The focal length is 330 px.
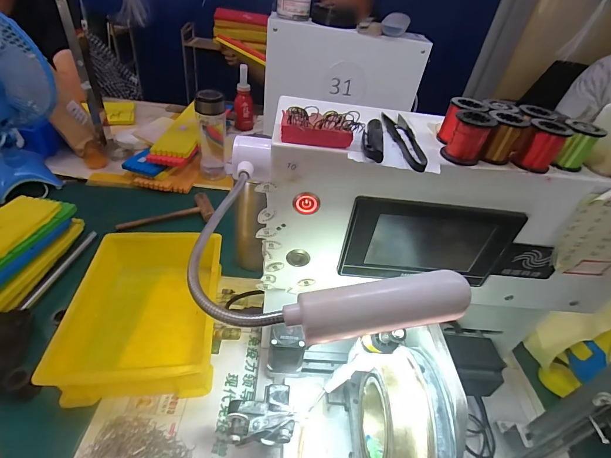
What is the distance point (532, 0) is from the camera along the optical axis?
166.9 centimetres

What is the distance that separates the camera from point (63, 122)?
0.747m

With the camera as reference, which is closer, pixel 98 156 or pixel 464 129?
pixel 464 129

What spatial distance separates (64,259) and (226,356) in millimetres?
327

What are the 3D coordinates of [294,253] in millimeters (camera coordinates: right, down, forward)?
(-10, 22, 292)

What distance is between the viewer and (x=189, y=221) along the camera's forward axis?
0.677 m

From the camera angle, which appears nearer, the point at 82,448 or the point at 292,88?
the point at 82,448

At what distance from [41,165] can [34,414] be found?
526 mm

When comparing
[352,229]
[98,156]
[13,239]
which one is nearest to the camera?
[352,229]

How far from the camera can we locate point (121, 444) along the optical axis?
0.356 meters

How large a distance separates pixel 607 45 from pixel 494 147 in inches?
81.73

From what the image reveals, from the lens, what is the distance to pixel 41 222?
50.9cm

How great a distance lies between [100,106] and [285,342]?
765mm

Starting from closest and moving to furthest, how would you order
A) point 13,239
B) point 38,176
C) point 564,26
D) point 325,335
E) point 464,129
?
point 325,335
point 464,129
point 13,239
point 38,176
point 564,26

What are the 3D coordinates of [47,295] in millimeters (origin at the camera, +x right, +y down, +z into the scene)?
(-392, 101, 497)

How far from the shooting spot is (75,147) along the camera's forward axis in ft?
2.574

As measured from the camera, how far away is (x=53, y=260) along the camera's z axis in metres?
0.523

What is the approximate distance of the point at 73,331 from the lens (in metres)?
0.400

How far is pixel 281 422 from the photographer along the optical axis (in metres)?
0.275

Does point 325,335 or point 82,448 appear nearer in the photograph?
point 325,335

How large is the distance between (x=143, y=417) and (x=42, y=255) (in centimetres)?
30.3

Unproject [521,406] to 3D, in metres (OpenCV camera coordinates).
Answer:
(0.292, 0.240, 0.443)

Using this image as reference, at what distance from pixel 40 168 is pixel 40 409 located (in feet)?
1.689
